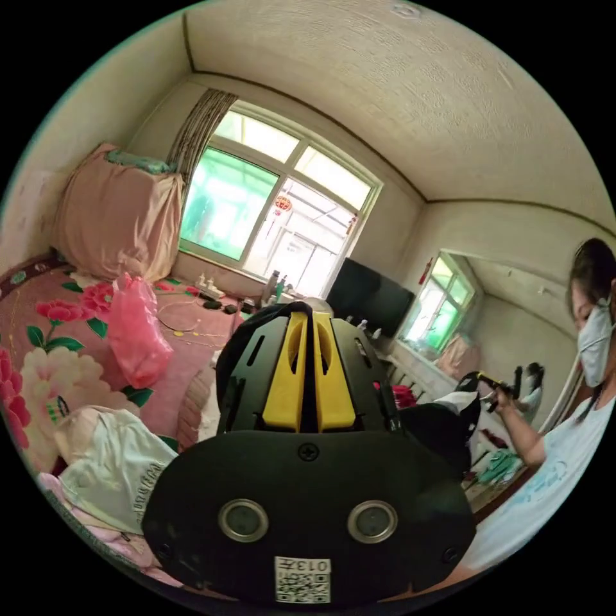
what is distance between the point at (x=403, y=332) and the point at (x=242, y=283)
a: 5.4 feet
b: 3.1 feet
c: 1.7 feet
a
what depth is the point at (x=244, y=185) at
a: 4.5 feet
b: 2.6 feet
a
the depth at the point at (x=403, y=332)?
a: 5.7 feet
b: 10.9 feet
a
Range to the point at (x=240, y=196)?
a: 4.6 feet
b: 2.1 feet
a
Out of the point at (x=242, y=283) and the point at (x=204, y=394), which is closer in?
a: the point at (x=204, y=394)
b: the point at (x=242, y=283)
a
